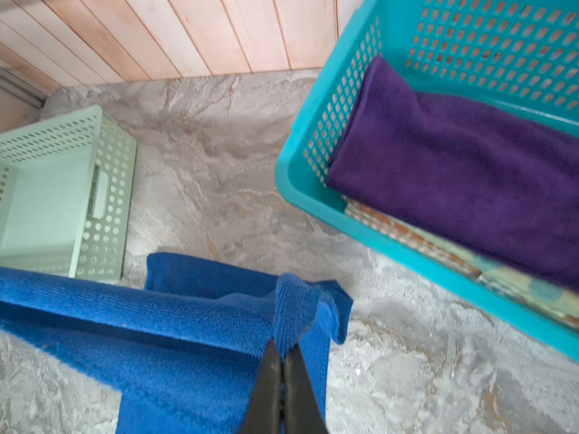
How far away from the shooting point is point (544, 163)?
0.229m

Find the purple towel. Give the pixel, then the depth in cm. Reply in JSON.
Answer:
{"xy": [495, 169], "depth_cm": 23.6}

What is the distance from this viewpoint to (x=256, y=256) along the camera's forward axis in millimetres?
329

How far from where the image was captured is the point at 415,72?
1.036ft

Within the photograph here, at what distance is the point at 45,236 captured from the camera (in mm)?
434

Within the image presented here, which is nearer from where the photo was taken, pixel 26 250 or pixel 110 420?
pixel 110 420

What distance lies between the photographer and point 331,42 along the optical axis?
0.341m

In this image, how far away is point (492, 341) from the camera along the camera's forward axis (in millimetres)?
251

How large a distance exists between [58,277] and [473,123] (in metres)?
0.354

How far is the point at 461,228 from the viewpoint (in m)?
0.231

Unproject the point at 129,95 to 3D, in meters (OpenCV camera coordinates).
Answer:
(-0.314, -0.224, 0.462)

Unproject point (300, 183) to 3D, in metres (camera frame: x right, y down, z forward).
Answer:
(0.010, -0.032, 0.249)

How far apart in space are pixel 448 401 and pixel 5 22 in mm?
805

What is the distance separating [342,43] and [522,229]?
234 mm

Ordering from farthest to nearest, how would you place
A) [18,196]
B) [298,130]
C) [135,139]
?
[18,196]
[135,139]
[298,130]

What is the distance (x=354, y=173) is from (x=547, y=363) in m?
0.245

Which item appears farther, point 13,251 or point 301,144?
point 13,251

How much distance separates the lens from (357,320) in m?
0.283

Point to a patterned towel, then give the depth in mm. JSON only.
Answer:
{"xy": [513, 277], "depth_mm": 223}
